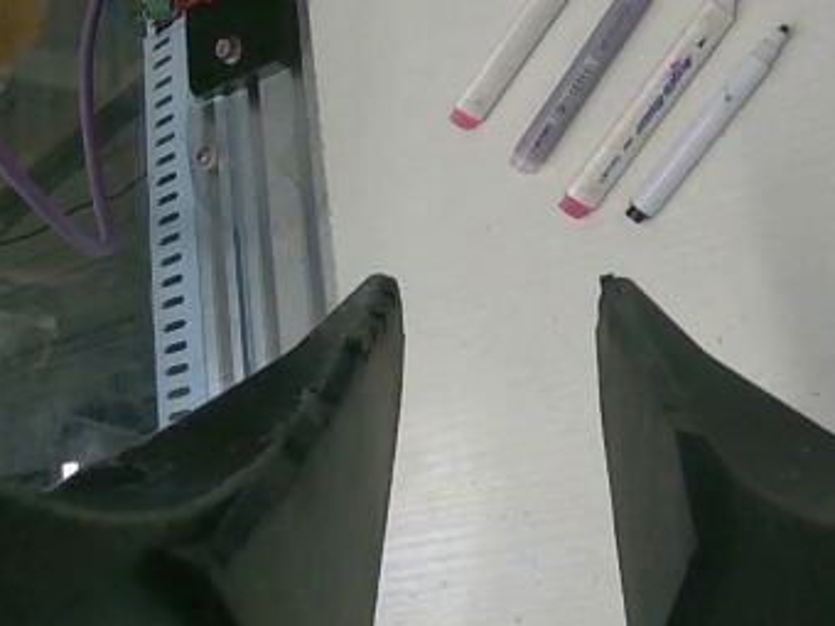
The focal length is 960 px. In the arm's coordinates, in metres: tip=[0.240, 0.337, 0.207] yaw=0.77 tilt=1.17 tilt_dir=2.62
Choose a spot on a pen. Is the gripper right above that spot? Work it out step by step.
Pen: at (706, 128)
Where the gripper would land: (818, 341)
Offset right in the image ≈ -0.033 m
Offset up in the image ≈ 0.074 m
Image right, in the arm's axes = (cos(yaw), sin(yaw)) = (cos(0.77), sin(0.77)) = (0.718, 0.696)
Image up, in the arm's axes = (-sin(yaw), cos(yaw)) = (-0.696, 0.718)
Move = offset right × image right + offset up × image up = -0.033 × (0.718, 0.696) + 0.074 × (-0.696, 0.718) = (-0.075, 0.030) m
Goal = tip + move = (0.240, 0.337) + (-0.075, 0.030) = (0.165, 0.367) m
Distance to move = √((-0.075)² + 0.030²) = 0.081 m
Lined up (within 0.02 m)? 0.081 ≥ 0.02, so no
